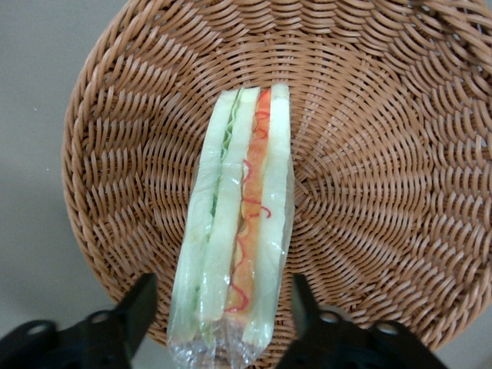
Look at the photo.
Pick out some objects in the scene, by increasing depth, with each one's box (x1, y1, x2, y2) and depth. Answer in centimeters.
1. wrapped sandwich: [168, 84, 294, 369], 14.2 cm
2. brown wicker basket: [63, 0, 492, 367], 20.3 cm

